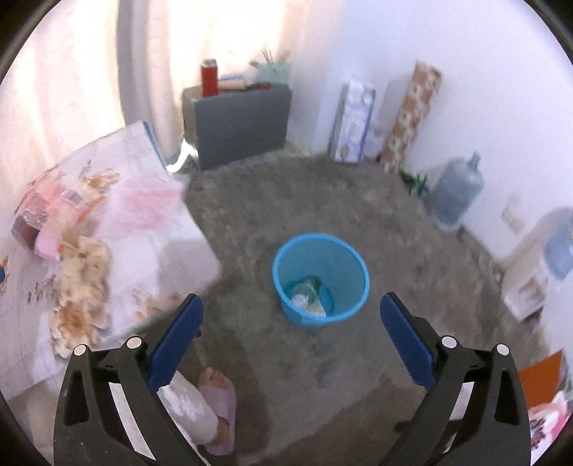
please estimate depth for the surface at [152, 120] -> It's about 81 cm away.
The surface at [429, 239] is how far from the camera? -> The depth is 95 cm.
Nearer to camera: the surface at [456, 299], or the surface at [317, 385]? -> Going with the surface at [317, 385].
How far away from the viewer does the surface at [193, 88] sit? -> 90 cm, roughly.
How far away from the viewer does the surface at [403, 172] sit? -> 129 cm.
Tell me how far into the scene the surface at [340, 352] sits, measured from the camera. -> That's 60 cm.
